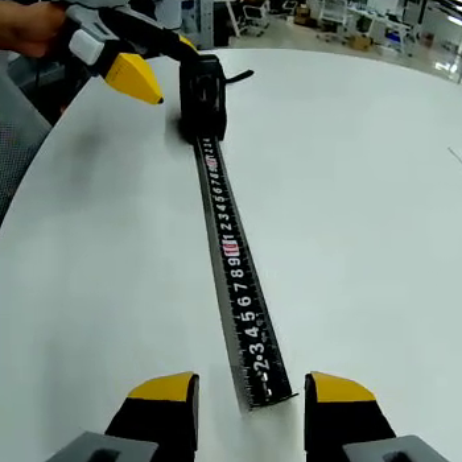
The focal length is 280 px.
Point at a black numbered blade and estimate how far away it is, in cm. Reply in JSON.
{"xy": [247, 326], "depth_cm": 15.5}
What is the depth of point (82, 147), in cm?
28.0
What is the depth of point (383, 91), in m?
0.433
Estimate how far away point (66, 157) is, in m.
0.269
